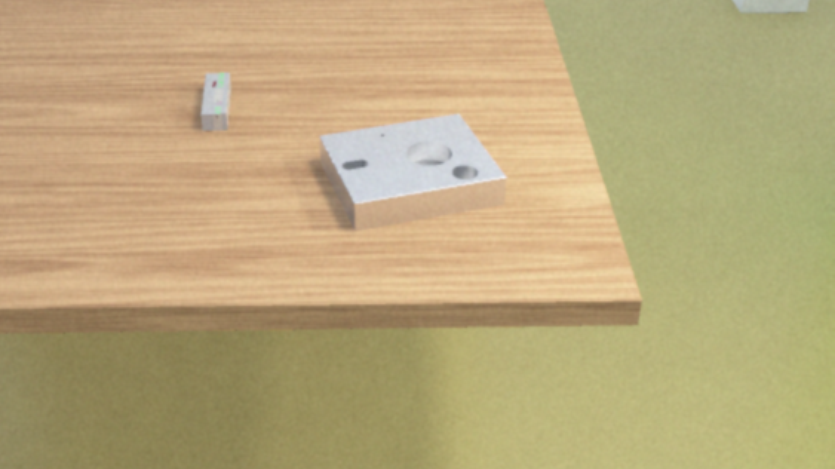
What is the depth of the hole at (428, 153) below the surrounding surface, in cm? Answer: 2.0 cm.
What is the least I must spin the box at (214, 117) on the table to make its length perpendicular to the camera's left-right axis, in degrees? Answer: 6°.
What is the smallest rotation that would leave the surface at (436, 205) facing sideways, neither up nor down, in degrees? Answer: 0°.
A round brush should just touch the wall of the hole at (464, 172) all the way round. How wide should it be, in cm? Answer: 2.5 cm.
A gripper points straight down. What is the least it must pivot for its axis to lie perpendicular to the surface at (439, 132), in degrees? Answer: 0°.
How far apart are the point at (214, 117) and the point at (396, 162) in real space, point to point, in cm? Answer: 21.6 cm.
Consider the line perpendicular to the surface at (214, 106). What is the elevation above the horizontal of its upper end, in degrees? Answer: 89°.
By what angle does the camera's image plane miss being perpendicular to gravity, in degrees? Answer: 55°.
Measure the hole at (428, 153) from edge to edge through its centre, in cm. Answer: 4.4 cm.
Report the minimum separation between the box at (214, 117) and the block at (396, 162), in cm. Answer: 11.6 cm.
